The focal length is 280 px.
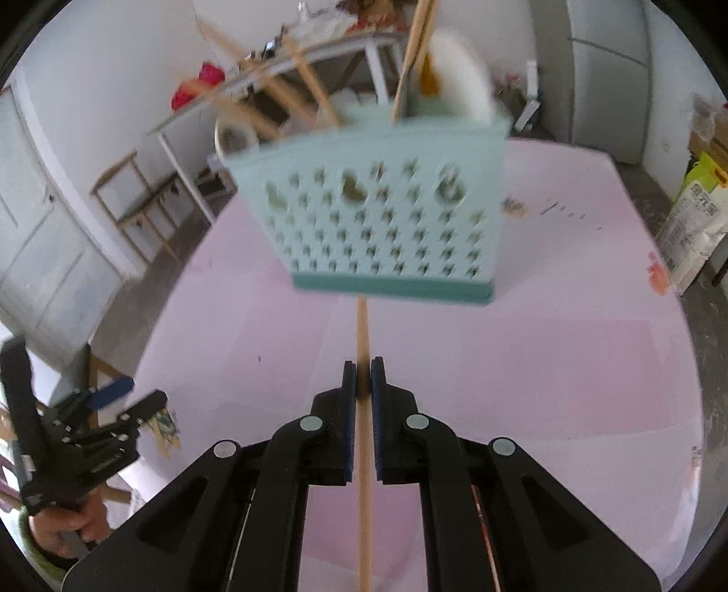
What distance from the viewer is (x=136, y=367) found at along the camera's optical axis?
0.92m

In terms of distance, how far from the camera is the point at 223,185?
5.522 ft

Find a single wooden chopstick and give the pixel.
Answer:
[362, 328]

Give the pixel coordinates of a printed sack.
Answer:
(691,227)

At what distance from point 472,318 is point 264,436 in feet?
0.60

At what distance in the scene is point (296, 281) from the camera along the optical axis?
10.24 inches

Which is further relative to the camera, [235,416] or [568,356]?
[235,416]

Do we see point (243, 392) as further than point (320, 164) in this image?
Yes

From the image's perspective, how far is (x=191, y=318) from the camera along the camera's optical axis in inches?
11.39

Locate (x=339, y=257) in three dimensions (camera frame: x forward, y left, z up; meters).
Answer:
(0.217, 0.016, 0.034)

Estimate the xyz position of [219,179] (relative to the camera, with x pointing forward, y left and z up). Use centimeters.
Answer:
(164.3, 97.6, 84.5)

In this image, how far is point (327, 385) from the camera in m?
0.20

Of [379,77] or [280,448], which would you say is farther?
[379,77]

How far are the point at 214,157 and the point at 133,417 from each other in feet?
4.66

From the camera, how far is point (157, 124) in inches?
49.93

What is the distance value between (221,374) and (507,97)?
194.0cm

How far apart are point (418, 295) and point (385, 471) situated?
17.3 centimetres

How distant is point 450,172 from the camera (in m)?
0.13

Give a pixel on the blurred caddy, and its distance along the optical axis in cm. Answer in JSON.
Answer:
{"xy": [387, 218], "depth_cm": 17.3}

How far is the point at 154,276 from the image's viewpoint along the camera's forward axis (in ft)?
4.39
